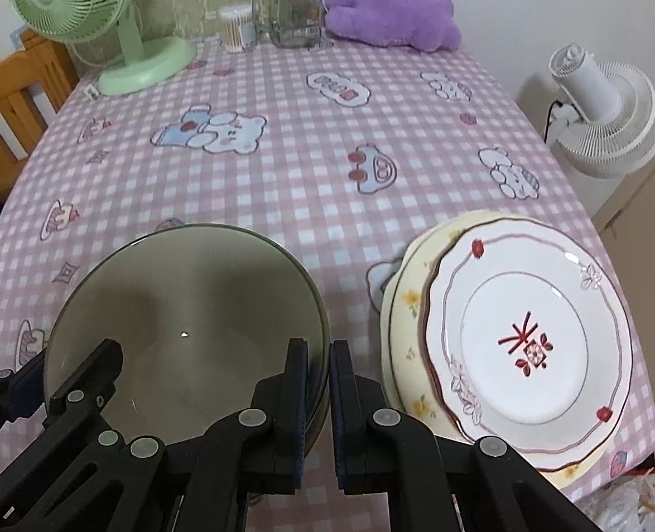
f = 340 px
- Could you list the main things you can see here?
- I can see a checkered tablecloth, a stack of plates, a large round bowl or lid, a green fan, a white fan, a purple plush item, a container of small sticks, a glass container, part of a wooden chair and black gripper arms.
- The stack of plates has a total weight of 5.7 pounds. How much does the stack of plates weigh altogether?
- The stack of plates weighs 5.7 pounds in total.
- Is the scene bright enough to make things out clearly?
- Yes, the scene is evenly and brightly lit, so things are easy to make out.
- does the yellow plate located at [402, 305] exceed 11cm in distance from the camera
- Yes
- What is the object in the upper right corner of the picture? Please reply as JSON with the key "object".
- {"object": "white fan"}
